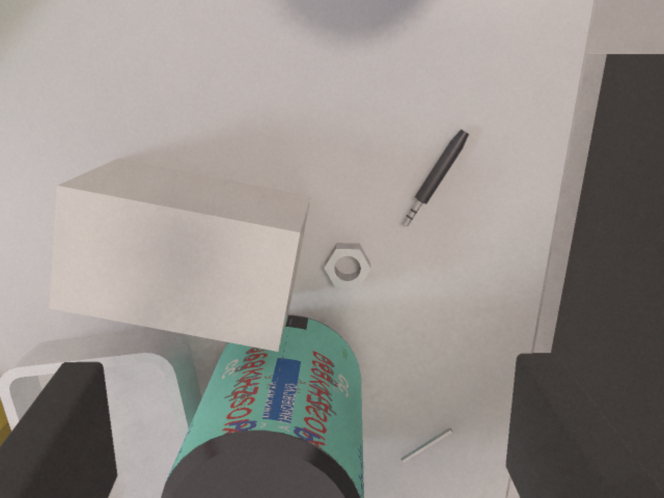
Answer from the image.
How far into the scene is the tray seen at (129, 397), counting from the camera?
33.3 centimetres.
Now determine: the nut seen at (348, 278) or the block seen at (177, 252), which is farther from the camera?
The nut is the farther one.
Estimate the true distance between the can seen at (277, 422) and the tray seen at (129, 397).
Around 14.0 centimetres.
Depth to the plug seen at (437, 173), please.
About 29.0 centimetres from the camera.
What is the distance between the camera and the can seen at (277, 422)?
Roughly 22.4 centimetres.
